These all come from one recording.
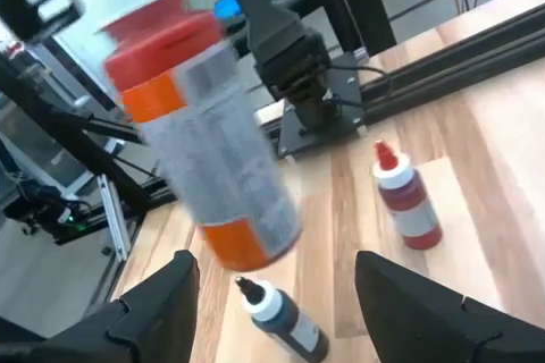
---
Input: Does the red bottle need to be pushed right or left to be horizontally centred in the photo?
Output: left
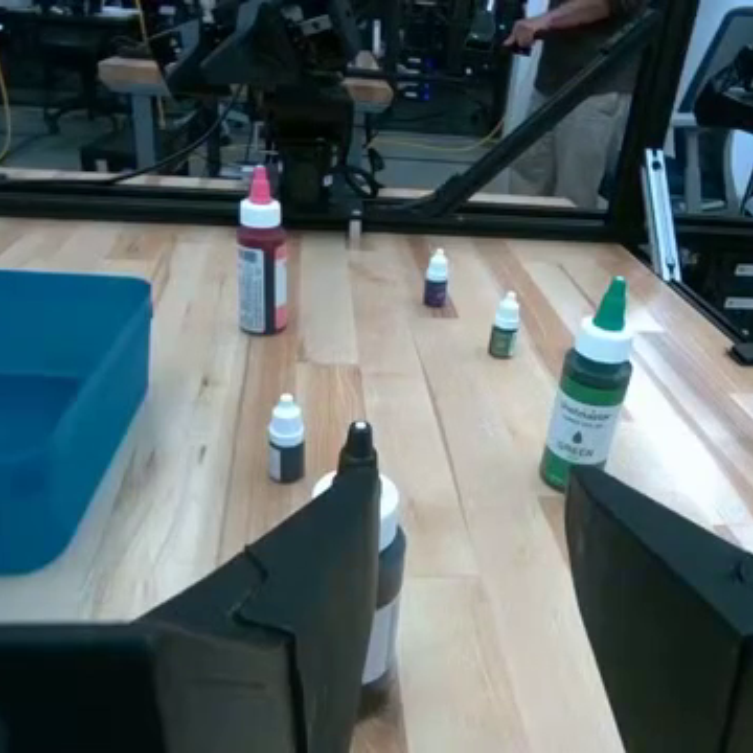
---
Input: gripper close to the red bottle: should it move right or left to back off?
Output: right
